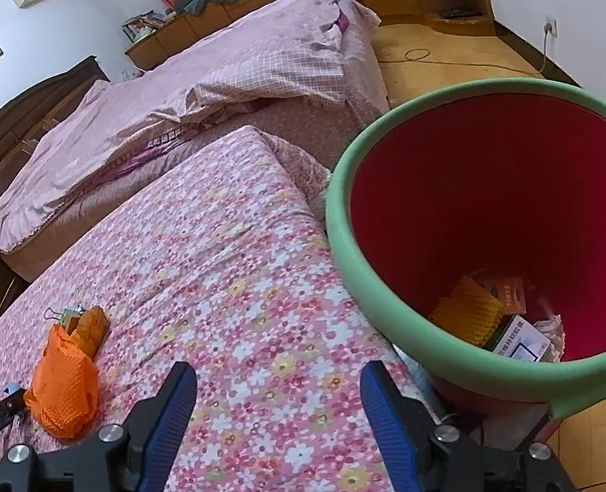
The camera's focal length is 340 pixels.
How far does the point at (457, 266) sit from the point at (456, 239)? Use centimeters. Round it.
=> Roughly 3 centimeters in a straight line.
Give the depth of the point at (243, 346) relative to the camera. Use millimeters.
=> It's about 183 millimeters away.
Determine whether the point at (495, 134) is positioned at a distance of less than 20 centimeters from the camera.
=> Nope.
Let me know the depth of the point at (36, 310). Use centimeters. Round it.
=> Its depth is about 35 centimeters.
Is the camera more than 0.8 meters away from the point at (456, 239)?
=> Nope.
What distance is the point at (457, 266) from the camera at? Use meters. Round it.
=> Looks like 0.36 meters.
